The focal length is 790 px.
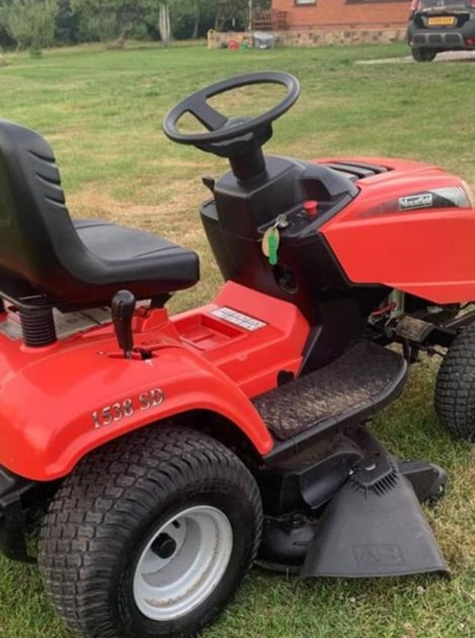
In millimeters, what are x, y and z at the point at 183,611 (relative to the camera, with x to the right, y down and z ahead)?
(-142, 764, 2054)

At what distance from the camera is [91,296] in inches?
76.0

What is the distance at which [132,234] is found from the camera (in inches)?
88.7

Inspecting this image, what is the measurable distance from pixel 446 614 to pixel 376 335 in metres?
1.10

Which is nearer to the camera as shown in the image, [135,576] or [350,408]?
[135,576]

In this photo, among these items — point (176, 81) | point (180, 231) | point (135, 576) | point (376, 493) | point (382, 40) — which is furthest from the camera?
point (382, 40)

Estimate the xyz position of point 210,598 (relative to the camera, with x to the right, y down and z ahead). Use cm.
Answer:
(-7, 74, 209)

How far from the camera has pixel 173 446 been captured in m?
1.95

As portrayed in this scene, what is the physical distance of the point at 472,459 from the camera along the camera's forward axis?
2.84m

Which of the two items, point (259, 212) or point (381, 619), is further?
point (259, 212)

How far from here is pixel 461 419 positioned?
283 cm

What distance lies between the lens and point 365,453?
245 cm

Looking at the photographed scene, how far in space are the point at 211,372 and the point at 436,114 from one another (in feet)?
26.6

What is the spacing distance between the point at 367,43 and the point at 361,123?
658 inches

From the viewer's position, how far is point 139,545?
1.87m

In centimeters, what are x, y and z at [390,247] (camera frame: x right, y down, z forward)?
(51, -24, 264)

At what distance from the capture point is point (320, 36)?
26.5 meters

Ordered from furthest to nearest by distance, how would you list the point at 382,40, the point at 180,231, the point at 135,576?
the point at 382,40
the point at 180,231
the point at 135,576

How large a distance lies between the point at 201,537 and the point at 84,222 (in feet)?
3.24

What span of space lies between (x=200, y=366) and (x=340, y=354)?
88 cm

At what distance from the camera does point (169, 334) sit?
2.18m

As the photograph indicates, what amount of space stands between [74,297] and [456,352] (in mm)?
1533

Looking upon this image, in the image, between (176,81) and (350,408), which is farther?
(176,81)
